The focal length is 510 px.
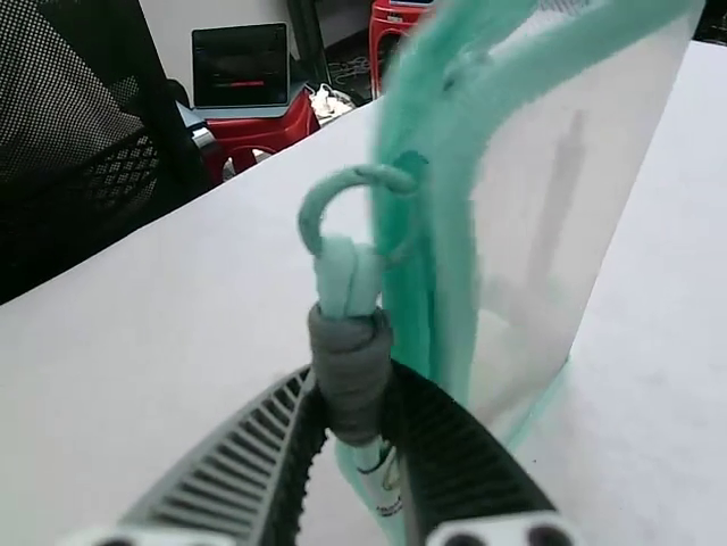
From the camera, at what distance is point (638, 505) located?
0.730 ft

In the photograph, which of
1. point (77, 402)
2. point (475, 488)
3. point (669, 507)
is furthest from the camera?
point (77, 402)

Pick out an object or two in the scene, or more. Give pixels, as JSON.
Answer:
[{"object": "black mesh chair", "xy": [81, 137]}]

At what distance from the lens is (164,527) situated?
0.265 ft

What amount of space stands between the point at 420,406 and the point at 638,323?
22.1cm

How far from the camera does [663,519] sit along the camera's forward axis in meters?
0.217

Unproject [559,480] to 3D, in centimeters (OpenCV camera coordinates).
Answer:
(8.9, 9.4, 23.5)

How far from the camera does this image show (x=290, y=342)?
0.316 metres

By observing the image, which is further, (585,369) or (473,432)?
(585,369)

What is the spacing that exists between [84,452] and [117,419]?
23 millimetres

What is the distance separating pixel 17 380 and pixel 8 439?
0.148 feet

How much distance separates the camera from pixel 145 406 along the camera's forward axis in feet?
0.995

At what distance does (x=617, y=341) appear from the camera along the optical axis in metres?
0.278

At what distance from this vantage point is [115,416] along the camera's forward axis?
30.2 centimetres

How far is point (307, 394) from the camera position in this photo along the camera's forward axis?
114mm

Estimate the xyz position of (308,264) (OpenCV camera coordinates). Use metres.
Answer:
(-0.039, -0.007, 0.360)

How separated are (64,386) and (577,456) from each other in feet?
0.991

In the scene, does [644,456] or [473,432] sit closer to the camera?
[473,432]
